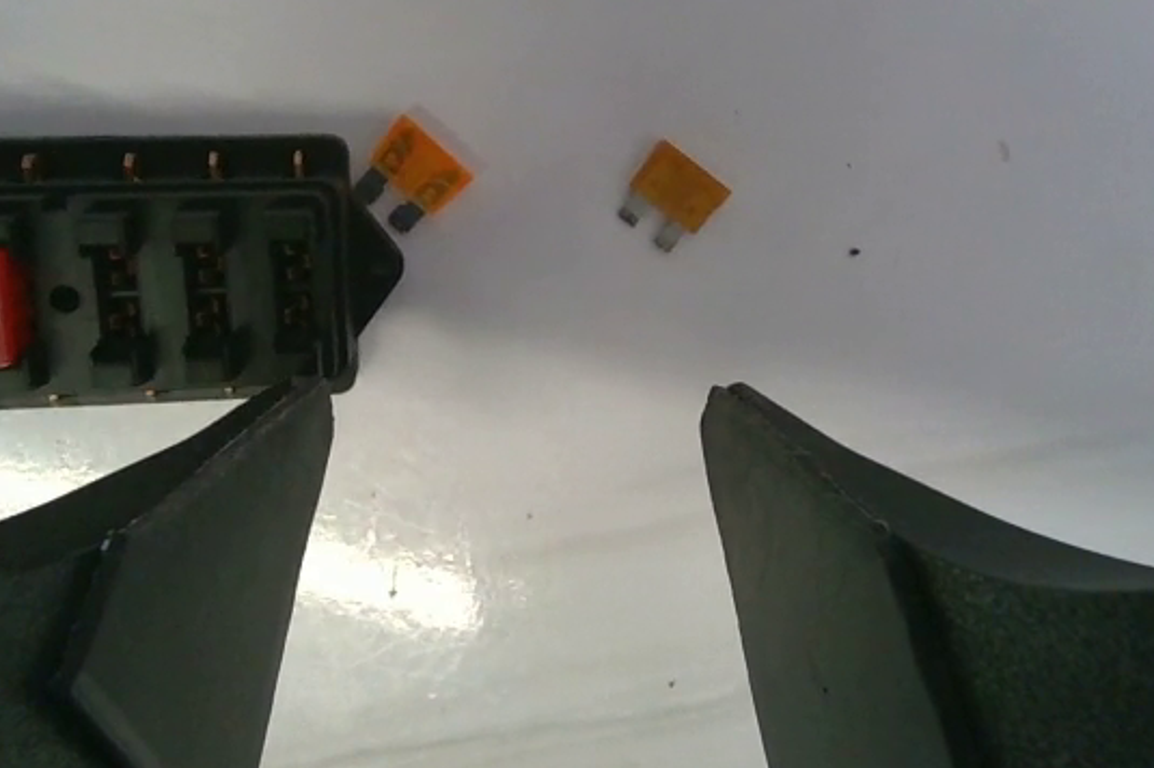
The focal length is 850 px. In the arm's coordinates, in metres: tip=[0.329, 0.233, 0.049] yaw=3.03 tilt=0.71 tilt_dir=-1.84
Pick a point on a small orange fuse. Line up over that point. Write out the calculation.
Small orange fuse: at (671, 184)
Where the gripper would land: (485, 350)
Error right in the picture ≈ 0.040 m
Error up in the picture ≈ 0.036 m
Picture right, in the arm's axes = (cos(yaw), sin(yaw)) = (cos(3.03), sin(3.03)) = (-0.994, 0.111)
Picture up, in the arm's axes = (-sin(yaw), cos(yaw)) = (-0.111, -0.994)
Move = error right × picture right + error up × picture up = 0.040 × (-0.994, 0.111) + 0.036 × (-0.111, -0.994) = (-0.044, -0.031) m
Goal = tip + move = (0.329, 0.233) + (-0.044, -0.031) = (0.285, 0.202) m
Distance to move = √((-0.044)² + (-0.031)²) = 0.054 m
Already lined up (within 0.02 m)? 0.054 ≥ 0.02, so no
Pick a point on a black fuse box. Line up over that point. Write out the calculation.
Black fuse box: at (63, 270)
Where the gripper would land: (485, 350)
Error right in the picture ≈ -0.078 m
Error up in the picture ≈ 0.022 m
Picture right, in the arm's axes = (cos(yaw), sin(yaw)) = (cos(3.03), sin(3.03)) = (-0.994, 0.111)
Picture up, in the arm's axes = (-sin(yaw), cos(yaw)) = (-0.111, -0.994)
Move = error right × picture right + error up × picture up = -0.078 × (-0.994, 0.111) + 0.022 × (-0.111, -0.994) = (0.075, -0.031) m
Goal = tip + move = (0.329, 0.233) + (0.075, -0.031) = (0.404, 0.202) m
Distance to move = √(0.075² + (-0.031)²) = 0.081 m
Already lined up (within 0.02 m)? 0.081 ≥ 0.02, so no
